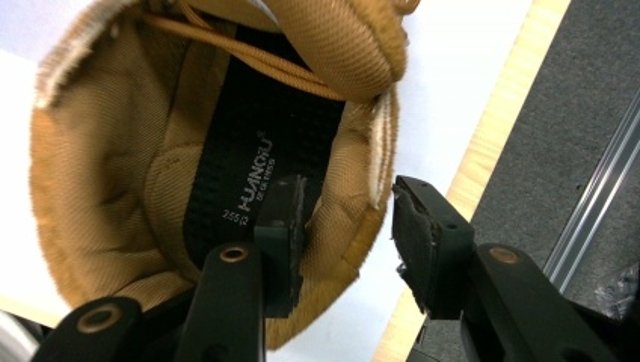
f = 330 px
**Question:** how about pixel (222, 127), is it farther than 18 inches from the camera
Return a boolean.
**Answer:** false

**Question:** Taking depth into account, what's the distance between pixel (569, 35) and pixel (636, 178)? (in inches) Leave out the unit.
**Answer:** 16.3

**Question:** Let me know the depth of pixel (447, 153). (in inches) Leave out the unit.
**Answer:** 9.3

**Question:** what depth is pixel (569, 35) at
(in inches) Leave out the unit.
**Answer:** 32.3

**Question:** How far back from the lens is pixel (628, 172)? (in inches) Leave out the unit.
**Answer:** 33.7

